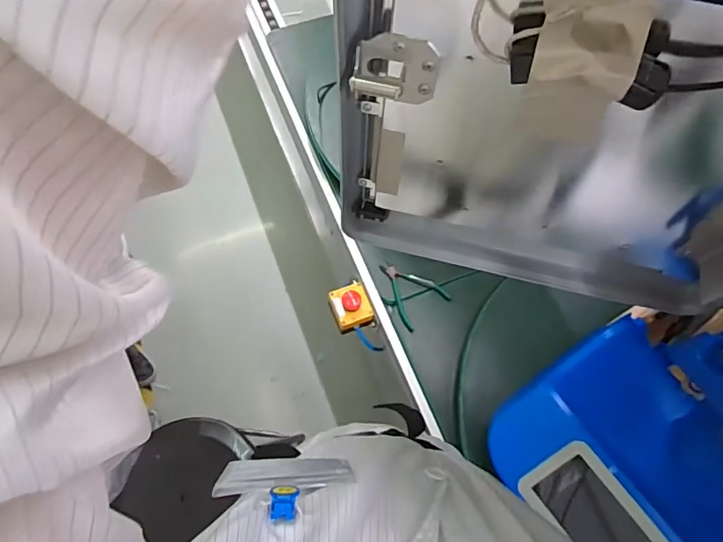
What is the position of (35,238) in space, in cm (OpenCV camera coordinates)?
(-7.9, -0.8, 11.8)

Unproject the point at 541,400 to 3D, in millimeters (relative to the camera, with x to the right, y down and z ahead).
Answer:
(291, 209, 788)

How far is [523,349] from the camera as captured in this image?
0.926 m

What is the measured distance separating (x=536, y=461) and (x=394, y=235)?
1.600 feet

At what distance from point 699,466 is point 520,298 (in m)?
0.363

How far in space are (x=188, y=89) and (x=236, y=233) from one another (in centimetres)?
147.1

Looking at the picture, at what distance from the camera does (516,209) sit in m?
0.759

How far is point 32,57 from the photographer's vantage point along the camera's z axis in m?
0.086

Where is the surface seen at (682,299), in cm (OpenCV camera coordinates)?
(30.8, 2.8, 46.9)

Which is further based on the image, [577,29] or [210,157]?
[210,157]

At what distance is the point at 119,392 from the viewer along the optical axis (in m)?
0.203

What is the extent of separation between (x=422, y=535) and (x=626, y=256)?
0.321m

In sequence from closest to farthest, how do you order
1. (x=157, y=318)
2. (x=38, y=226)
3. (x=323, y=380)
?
(x=38, y=226), (x=157, y=318), (x=323, y=380)

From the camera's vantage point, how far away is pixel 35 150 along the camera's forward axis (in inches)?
4.13

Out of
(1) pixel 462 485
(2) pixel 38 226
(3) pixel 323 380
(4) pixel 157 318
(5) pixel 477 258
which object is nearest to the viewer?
(2) pixel 38 226

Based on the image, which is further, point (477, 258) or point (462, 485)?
point (477, 258)

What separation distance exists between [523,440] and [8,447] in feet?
2.538

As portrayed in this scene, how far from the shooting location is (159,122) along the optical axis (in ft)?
0.376

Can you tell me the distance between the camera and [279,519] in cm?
28.5

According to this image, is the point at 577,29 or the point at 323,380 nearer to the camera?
the point at 577,29

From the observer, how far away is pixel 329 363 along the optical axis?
147.4cm

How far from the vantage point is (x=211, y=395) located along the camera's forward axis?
145.3cm

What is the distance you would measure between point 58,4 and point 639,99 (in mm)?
260
